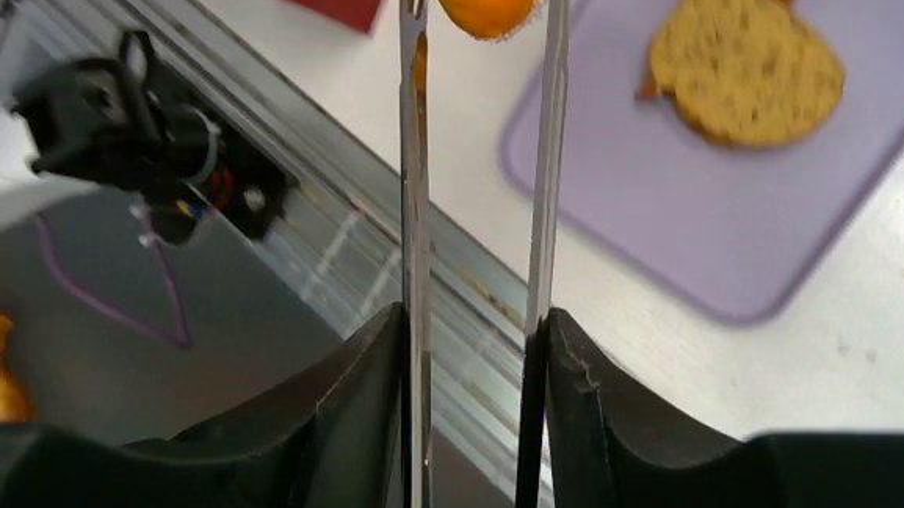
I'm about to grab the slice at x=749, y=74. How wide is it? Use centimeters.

10.8

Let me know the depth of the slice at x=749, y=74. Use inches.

14.1

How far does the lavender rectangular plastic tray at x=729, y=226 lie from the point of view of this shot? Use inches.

15.4

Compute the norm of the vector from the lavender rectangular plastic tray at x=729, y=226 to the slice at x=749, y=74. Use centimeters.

9.4

